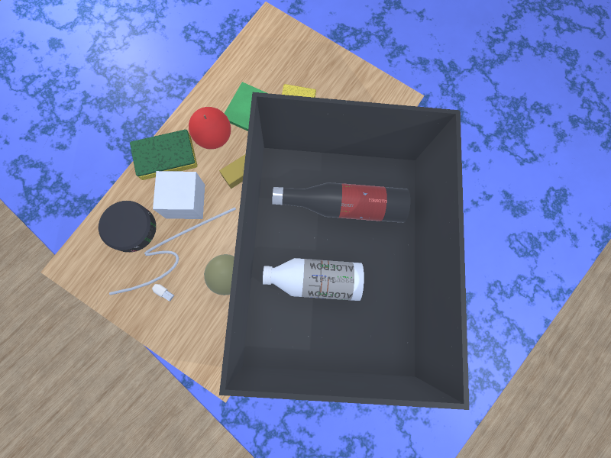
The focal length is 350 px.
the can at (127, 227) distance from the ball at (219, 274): 0.18 metres
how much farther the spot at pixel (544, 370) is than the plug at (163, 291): 0.80 metres
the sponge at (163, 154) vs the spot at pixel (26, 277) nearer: the sponge at (163, 154)
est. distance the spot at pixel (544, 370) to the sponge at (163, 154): 1.58 metres
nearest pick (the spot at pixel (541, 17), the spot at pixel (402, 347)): the spot at pixel (402, 347)
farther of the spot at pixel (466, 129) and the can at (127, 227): the spot at pixel (466, 129)
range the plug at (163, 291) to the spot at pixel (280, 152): 0.32 metres
